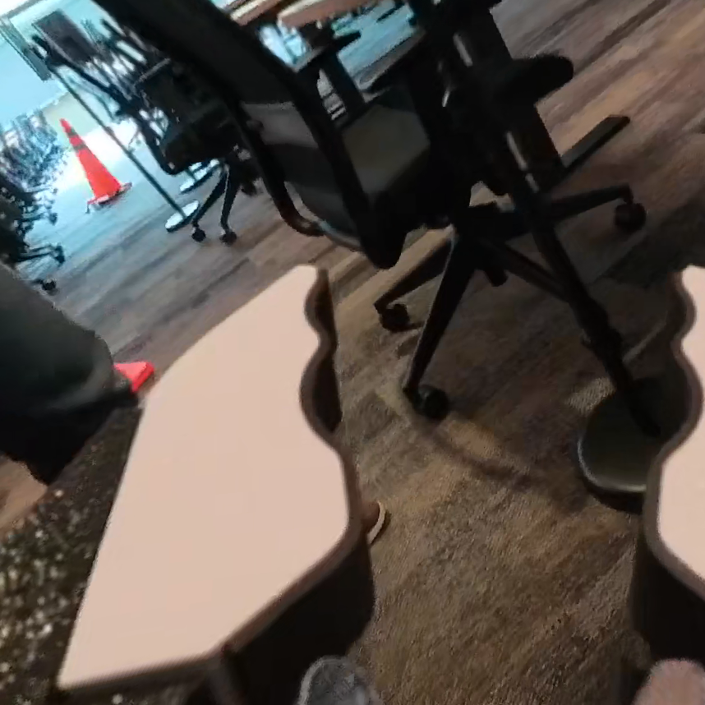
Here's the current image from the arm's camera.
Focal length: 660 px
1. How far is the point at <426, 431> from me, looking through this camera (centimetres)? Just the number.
128
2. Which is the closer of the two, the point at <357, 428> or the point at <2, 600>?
point at <2, 600>
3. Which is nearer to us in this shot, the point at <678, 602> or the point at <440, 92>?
point at <678, 602>
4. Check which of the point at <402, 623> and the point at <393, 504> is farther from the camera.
point at <393, 504>
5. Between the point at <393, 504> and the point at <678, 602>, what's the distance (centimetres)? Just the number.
115
